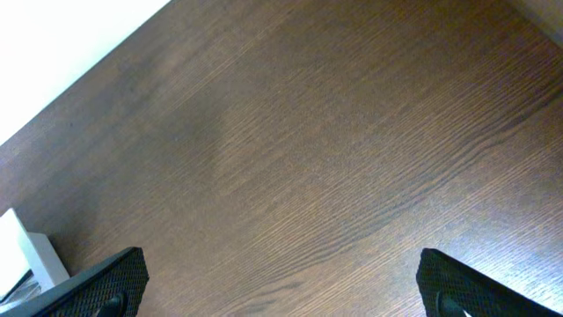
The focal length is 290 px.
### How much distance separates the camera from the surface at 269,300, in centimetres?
Approximately 32.6 centimetres

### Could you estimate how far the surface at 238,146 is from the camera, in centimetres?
Approximately 36.0 centimetres

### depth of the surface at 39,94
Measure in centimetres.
Approximately 41.5 centimetres

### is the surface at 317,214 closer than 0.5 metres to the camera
Yes

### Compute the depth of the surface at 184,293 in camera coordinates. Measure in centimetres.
Approximately 34.9 centimetres

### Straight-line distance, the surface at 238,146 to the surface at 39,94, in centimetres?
Approximately 31.7 centimetres

